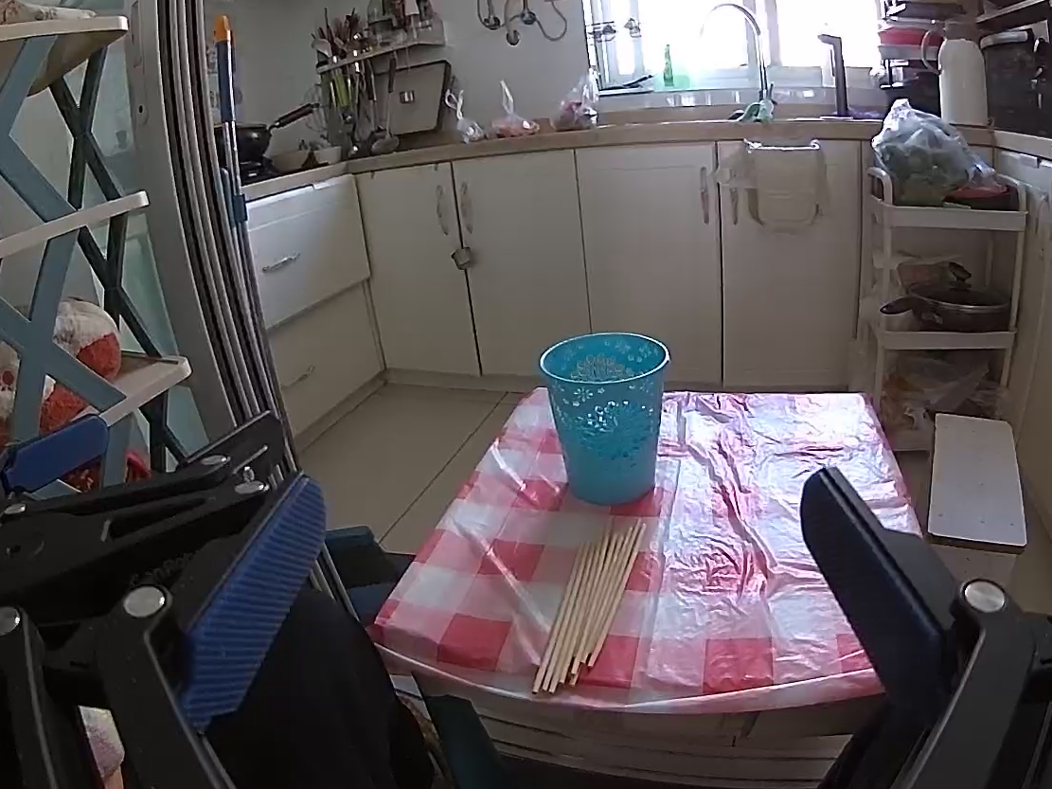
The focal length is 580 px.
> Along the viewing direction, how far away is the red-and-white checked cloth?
It's roughly 0.429 m from the lens.
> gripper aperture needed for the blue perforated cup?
Looks like 0.110 m.
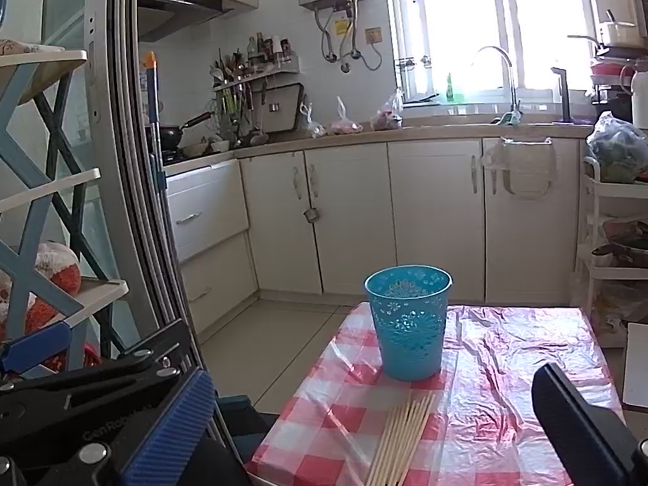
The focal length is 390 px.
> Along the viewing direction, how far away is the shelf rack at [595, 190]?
It's roughly 1.054 m from the lens.
